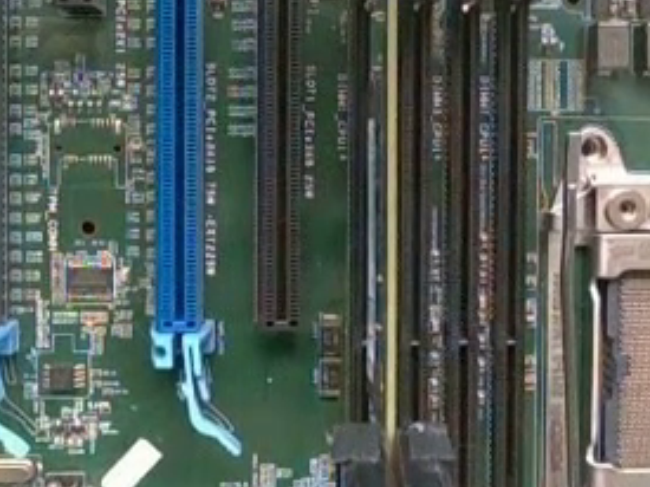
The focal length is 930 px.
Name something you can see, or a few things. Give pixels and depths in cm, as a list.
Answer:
- ram (391,187): 18.6 cm

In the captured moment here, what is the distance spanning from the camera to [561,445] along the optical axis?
20.5cm

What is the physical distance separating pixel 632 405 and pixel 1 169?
14.2cm

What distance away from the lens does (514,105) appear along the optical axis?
19.5cm

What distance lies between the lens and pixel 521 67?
0.19 metres

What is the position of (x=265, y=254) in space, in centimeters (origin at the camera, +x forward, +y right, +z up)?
(19.4, -1.2, -0.2)

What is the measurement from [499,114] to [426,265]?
36 millimetres

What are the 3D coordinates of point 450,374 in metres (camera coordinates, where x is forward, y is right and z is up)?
(0.201, 0.027, -0.027)

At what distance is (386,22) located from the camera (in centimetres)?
17.8

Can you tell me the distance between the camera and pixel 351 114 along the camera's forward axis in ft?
0.64

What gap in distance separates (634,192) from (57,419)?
0.13m

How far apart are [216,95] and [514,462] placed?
10.1 cm

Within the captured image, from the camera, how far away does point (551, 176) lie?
20.0 centimetres

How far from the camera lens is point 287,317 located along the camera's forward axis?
195 millimetres

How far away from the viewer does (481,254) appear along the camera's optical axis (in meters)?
0.20
